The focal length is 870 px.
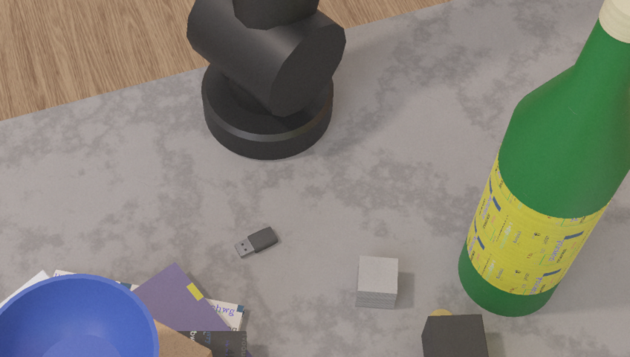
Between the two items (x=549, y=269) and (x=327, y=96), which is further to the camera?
(x=327, y=96)

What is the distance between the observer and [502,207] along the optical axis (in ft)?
1.821

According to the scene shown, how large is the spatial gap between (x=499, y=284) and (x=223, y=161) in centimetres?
24.9

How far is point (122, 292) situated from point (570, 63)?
48.2 cm

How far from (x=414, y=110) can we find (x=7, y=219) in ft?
1.149

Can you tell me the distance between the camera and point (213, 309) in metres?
0.630

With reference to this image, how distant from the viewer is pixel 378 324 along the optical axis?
0.649 meters

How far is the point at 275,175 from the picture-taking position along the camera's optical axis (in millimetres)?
716

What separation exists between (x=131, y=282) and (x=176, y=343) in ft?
0.321

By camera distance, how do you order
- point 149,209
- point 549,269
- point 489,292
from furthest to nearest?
point 149,209 → point 489,292 → point 549,269

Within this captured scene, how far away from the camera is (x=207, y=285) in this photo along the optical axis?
2.170ft

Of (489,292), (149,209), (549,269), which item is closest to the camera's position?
(549,269)

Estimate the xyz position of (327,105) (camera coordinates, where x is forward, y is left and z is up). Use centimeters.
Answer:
(71.5, -1.0, 6.0)

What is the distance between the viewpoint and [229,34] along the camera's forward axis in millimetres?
642

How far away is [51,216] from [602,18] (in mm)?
451

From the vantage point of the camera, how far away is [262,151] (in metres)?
0.708

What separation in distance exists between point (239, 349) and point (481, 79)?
33.8 centimetres

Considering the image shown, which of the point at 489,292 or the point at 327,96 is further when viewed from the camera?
the point at 327,96

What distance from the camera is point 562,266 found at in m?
0.593

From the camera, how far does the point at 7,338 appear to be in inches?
19.52

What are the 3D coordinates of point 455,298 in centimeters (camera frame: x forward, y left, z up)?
(66.2, -10.8, -9.2)

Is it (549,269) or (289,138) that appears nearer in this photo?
(549,269)

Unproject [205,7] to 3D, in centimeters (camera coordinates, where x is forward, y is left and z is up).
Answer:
(65.0, 8.2, 12.9)
